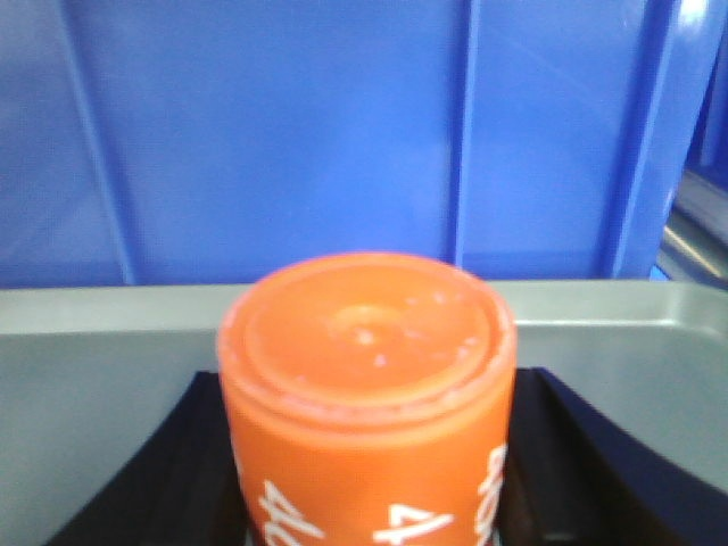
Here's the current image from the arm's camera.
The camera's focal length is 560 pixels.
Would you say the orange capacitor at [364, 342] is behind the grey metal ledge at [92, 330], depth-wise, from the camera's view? no
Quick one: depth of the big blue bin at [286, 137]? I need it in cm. roughly 21.1 cm
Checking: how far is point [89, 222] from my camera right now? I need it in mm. roughly 223 mm
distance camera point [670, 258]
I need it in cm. roughly 28.9 cm
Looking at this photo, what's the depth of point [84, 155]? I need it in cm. roughly 20.9 cm
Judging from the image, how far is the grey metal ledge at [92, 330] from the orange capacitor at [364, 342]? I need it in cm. roughly 18.8 cm
